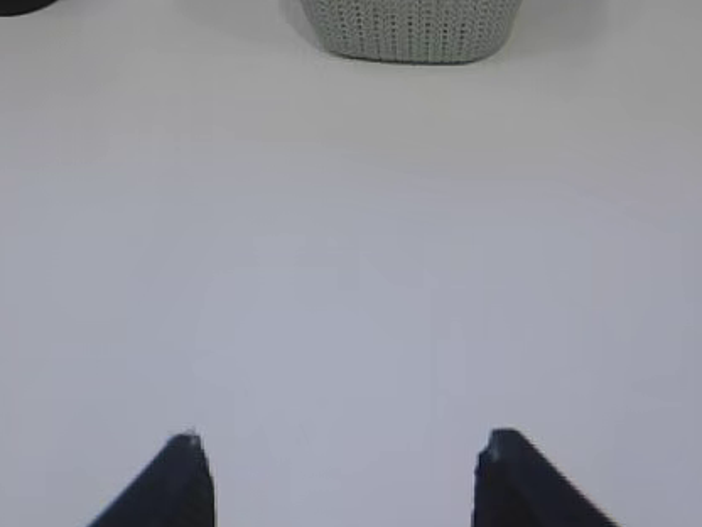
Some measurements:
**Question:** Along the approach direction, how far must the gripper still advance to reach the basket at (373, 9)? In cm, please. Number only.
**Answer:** 41.4

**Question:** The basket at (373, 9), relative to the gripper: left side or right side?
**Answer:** right

